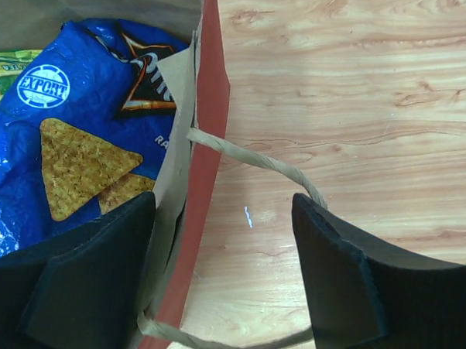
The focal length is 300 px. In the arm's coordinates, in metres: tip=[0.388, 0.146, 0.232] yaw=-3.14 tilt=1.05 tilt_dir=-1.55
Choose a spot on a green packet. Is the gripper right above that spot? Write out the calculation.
Green packet: at (8, 64)
Going straight down, the gripper lands at: (236, 210)
Error right in the image: about -0.175 m
Error up in the image: about 0.109 m
Image right, in the arm's axes = (cos(yaw), sin(yaw)) = (cos(-3.14), sin(-3.14)) = (-1.000, -0.002)
Image up, in the arm's axes = (-sin(yaw), cos(yaw)) = (0.002, -1.000)
Move = error right * image right + error up * image up = -0.175 * (-1.000, -0.002) + 0.109 * (0.002, -1.000) = (0.175, -0.109) m
New position = tip + move = (0.388, 0.146) + (0.175, -0.109) = (0.563, 0.037) m
Distance to move = sqrt(0.175^2 + (-0.109)^2) = 0.206 m
Lined up (within 0.02 m)? 0.206 >= 0.02, so no
